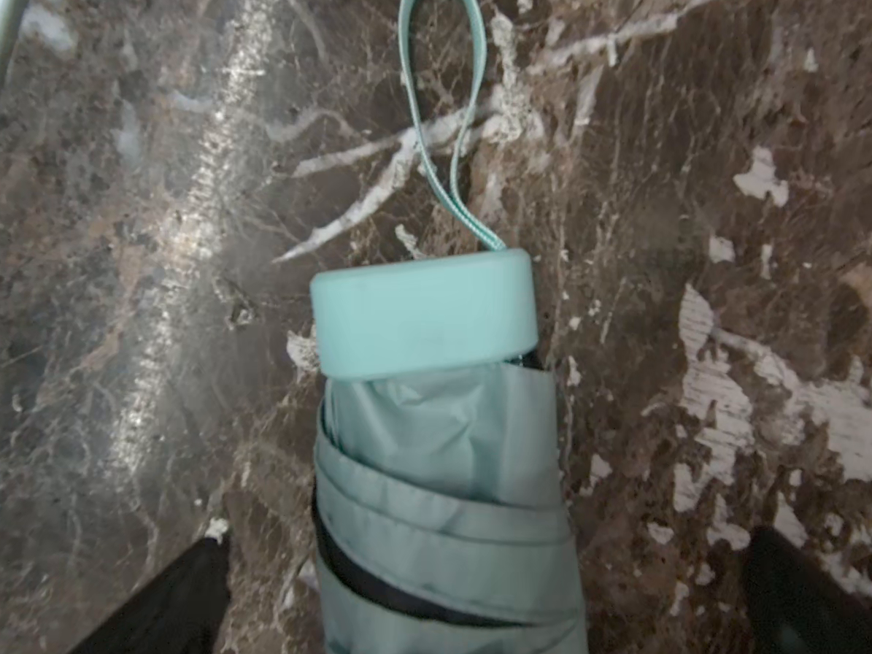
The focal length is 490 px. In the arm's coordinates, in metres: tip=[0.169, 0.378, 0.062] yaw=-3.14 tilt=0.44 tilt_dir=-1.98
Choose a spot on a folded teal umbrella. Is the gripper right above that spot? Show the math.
Folded teal umbrella: at (442, 490)
Going straight down, the gripper lands at: (475, 534)
Gap right in the image ≈ -0.007 m
Gap up in the image ≈ 0.007 m
Image right, in the arm's axes = (cos(yaw), sin(yaw)) = (cos(-3.14), sin(-3.14)) = (-1.000, -0.002)
Image up, in the arm's axes = (-sin(yaw), cos(yaw)) = (0.002, -1.000)
Move = gap right × image right + gap up × image up = -0.007 × (-1.000, -0.002) + 0.007 × (0.002, -1.000) = (0.007, -0.007) m
Goal = tip + move = (0.169, 0.378) + (0.007, -0.007) = (0.176, 0.371) m
Distance to move = √(0.007² + (-0.007)²) = 0.010 m
Lined up (within 0.02 m)? 0.010 < 0.02, so yes
